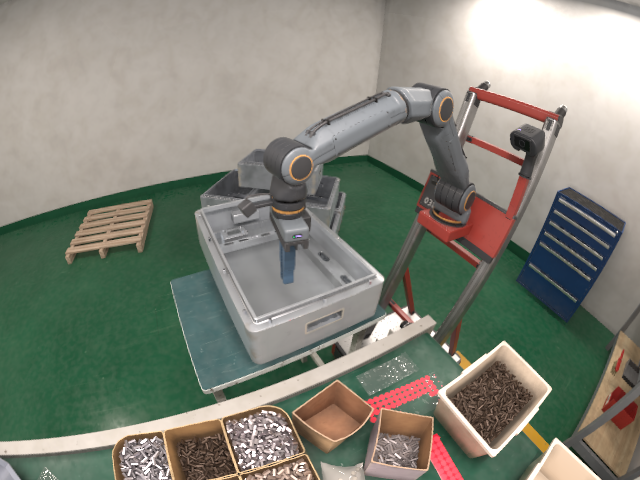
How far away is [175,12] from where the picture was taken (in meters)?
2.326

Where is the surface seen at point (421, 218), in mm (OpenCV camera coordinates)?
(381, -81, 1059)

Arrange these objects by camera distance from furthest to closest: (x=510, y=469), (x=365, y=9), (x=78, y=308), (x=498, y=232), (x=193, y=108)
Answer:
1. (x=365, y=9)
2. (x=193, y=108)
3. (x=78, y=308)
4. (x=498, y=232)
5. (x=510, y=469)

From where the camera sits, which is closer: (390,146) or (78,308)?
(78,308)

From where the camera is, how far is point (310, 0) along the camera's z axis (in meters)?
2.933

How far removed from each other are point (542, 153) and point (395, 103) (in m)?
0.667

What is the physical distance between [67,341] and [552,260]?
12.818 feet

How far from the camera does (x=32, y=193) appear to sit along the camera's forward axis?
241.6 centimetres

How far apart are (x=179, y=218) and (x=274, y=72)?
2.170 m

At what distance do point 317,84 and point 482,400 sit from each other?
404.4 centimetres

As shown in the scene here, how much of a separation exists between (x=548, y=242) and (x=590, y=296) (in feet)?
2.830

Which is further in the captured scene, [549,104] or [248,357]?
[549,104]

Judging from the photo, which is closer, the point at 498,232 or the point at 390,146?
the point at 498,232

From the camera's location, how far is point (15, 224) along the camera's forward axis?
240.1 cm

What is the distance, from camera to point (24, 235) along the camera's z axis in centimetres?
236.9

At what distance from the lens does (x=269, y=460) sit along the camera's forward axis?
1.533ft

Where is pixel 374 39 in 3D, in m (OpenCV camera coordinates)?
(0.816, -3.000, 3.644)

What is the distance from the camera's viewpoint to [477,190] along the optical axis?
10.113 ft

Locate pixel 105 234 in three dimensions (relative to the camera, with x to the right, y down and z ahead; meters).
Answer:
(-2.125, -0.054, 2.377)

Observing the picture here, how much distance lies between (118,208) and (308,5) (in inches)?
135.77

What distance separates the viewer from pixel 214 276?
3.080 feet

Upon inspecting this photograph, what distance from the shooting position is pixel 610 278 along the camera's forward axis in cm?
177.8

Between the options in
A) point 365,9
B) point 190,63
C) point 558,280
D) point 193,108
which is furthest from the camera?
point 365,9
